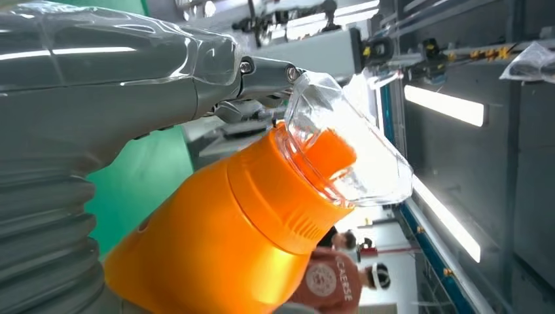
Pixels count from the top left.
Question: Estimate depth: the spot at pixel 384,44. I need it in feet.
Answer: 4.7

